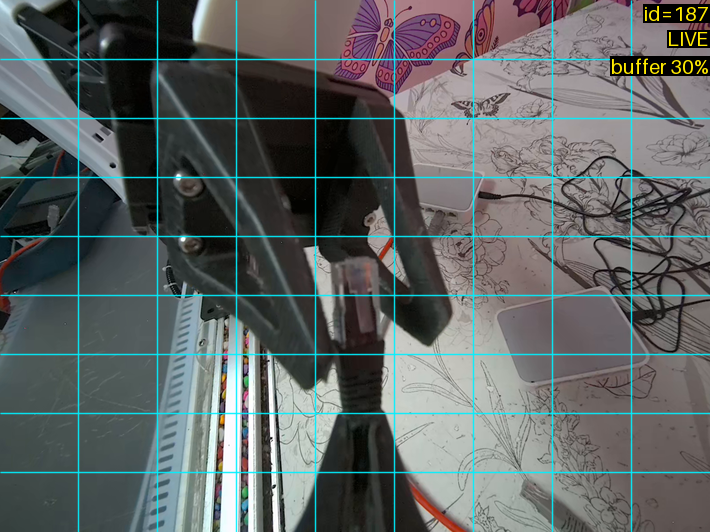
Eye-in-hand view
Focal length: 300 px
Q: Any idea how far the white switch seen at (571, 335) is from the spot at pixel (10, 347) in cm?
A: The distance is about 82.1 centimeters.
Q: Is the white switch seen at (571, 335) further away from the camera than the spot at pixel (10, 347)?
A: no
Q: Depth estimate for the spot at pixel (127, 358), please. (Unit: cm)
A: That's 43.2 centimeters.
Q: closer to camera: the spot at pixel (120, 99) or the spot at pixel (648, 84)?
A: It's the spot at pixel (120, 99).
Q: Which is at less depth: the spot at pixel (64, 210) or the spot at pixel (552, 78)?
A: The spot at pixel (552, 78) is nearer.
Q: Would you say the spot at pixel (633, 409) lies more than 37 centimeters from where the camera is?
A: no
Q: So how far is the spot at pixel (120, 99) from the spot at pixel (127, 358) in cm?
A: It's about 46.2 centimeters.
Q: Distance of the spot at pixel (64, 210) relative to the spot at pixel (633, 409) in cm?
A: It's about 91.7 centimeters.
